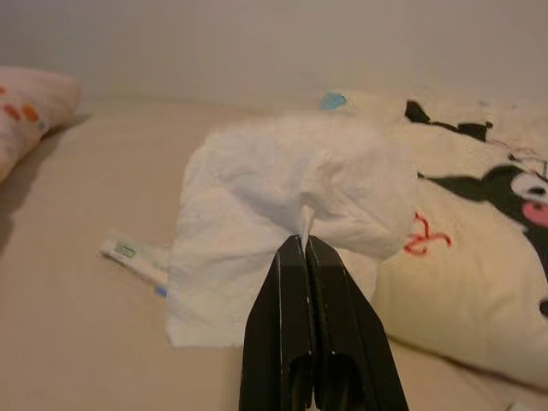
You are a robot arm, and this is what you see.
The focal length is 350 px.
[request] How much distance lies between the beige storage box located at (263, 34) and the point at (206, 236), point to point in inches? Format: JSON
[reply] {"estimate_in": null}
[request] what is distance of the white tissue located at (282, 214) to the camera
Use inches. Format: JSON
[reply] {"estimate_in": 5.0}
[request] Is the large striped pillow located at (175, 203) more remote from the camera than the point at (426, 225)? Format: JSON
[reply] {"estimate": null}
